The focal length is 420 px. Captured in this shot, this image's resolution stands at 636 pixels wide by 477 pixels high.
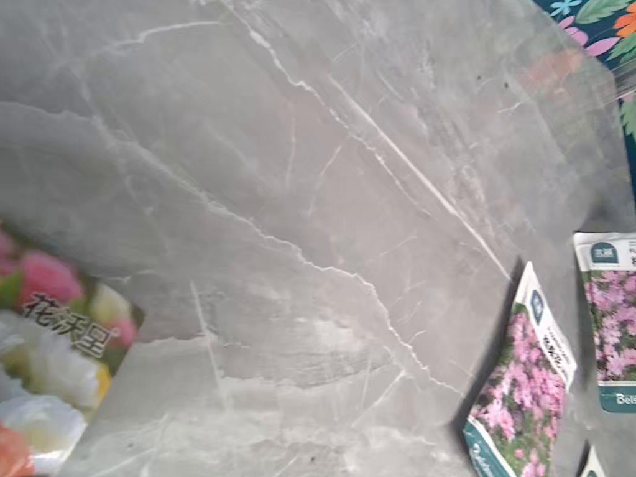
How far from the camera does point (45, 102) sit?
0.536 ft

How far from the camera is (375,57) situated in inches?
11.10

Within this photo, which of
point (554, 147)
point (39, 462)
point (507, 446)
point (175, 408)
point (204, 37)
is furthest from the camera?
point (554, 147)

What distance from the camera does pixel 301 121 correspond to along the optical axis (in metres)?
0.232

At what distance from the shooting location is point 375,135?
0.868ft

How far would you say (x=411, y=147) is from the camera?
285mm

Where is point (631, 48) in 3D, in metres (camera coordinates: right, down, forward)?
(0.436, -0.245, 0.572)

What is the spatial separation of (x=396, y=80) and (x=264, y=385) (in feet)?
0.682

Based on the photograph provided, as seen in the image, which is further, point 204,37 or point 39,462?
point 204,37

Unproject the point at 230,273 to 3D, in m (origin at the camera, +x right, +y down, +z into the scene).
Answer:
(-0.038, 0.015, 0.188)

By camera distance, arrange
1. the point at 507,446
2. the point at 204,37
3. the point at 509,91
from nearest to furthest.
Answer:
the point at 204,37, the point at 507,446, the point at 509,91

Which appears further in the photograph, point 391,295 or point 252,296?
point 391,295

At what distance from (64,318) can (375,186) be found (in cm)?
17.0

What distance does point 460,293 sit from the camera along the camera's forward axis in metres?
0.284

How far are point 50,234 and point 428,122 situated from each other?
0.238 meters

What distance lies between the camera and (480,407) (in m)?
0.257

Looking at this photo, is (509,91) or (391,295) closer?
(391,295)

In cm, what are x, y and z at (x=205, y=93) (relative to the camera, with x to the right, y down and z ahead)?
(-4.9, -5.9, 20.2)

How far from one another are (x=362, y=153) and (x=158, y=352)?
0.505 ft

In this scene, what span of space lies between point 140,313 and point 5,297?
0.129 ft

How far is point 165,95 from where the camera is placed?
190mm

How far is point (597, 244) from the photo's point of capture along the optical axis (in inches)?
15.84

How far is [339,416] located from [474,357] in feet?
0.416
